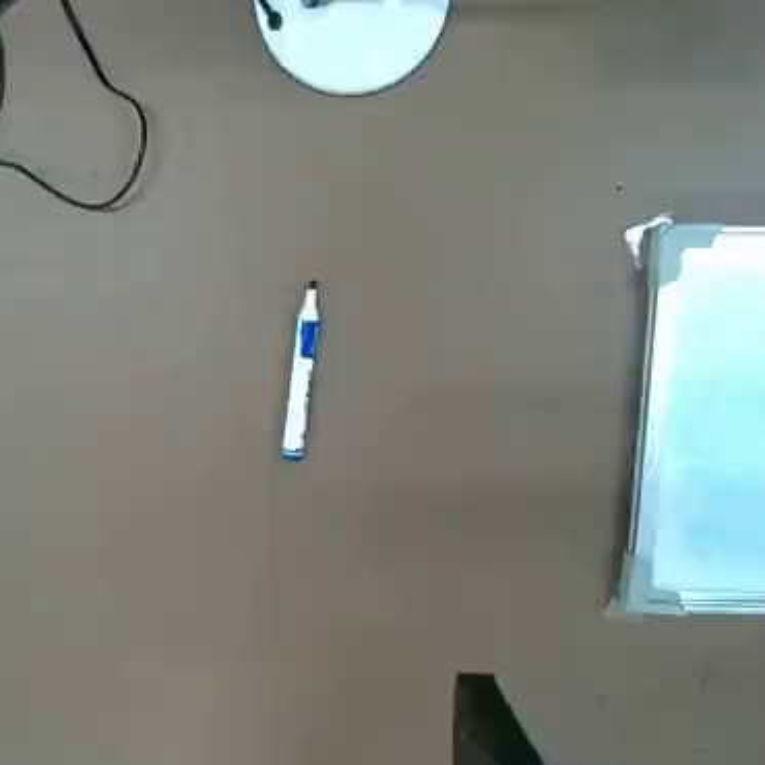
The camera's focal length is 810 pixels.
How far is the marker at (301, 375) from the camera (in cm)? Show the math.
Real size ≈ 13.8 cm
Opposite edges: (292, 460), (313, 281)
Size in pixels = sqrt((313 - 292)^2 + (460 - 281)^2) = 180 px
Depth = focal length * real size / size in pixels = 810 * 13.8 / 180 = 62.1 cm
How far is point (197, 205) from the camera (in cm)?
60.8
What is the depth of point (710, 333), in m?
0.591
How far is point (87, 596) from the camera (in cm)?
65.2
